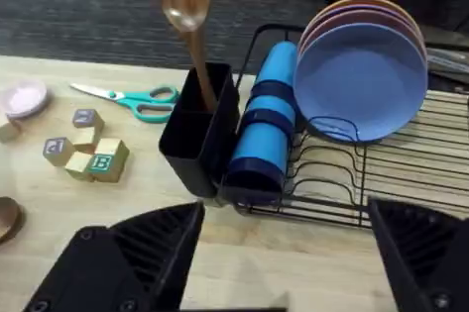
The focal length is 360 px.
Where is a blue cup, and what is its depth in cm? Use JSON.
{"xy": [258, 166], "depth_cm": 43.2}
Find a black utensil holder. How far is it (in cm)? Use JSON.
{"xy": [198, 167], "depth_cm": 40.6}
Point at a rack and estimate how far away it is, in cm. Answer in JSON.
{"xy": [462, 163], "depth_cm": 54.1}
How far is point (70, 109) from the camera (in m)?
0.609
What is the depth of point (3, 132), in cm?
55.9
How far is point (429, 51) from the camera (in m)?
1.759
